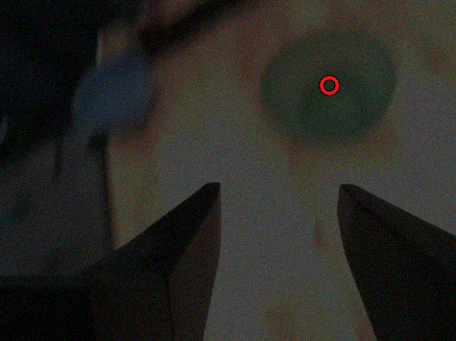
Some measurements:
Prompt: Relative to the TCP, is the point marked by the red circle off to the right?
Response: Yes

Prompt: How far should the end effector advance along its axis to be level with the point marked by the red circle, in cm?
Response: Around 39.9 centimeters

